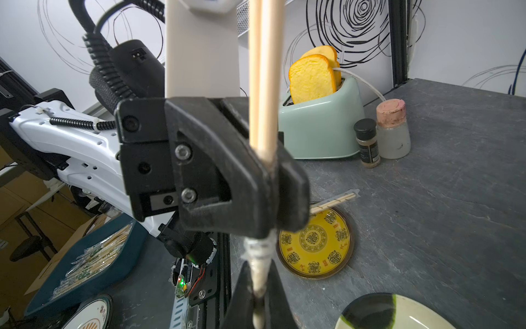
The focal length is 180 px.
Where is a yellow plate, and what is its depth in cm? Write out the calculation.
Pixel: (315, 251)
Edge pixels: (284, 265), (351, 229)
Apparent size = sqrt((351 - 284)^2 + (265 - 229)^2) = 76 px
Physical size: about 13.9 cm
Distance from the camera = focal length * physical size / apparent size = 180 * 13.9 / 76 = 32.9 cm
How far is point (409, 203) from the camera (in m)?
0.334
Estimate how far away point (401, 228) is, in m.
0.313
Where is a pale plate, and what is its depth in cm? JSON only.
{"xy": [377, 311], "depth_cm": 24.6}
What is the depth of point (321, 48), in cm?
42.2
